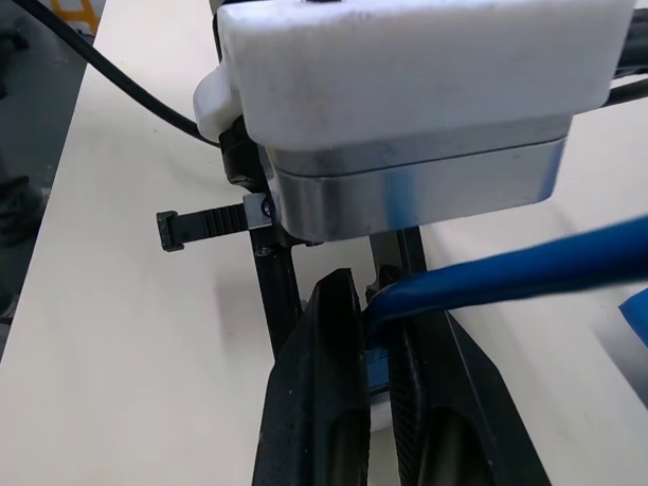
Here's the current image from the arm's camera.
**Question:** whether pixel x=175, y=217 is farther from the viewer than pixel x=189, y=340
Write 1 for yes and 0 for no.
**Answer:** 0

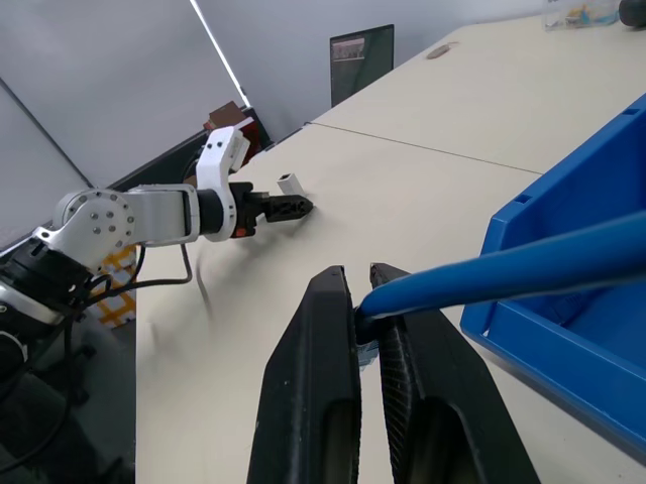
**Question:** whether pixel x=91, y=255 is farther from the viewer than pixel x=405, y=370
Write 1 for yes and 0 for no.
**Answer:** 1

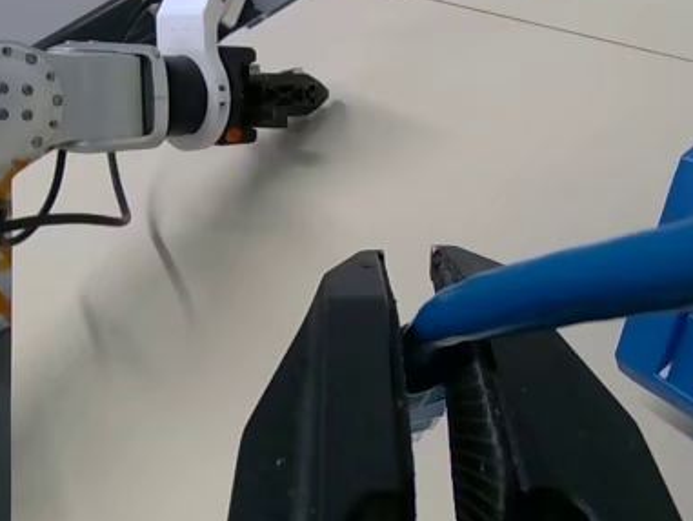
**Question:** whether pixel x=224, y=245 is farther from the viewer than pixel x=472, y=11
Write 1 for yes and 0 for no.
**Answer:** 0

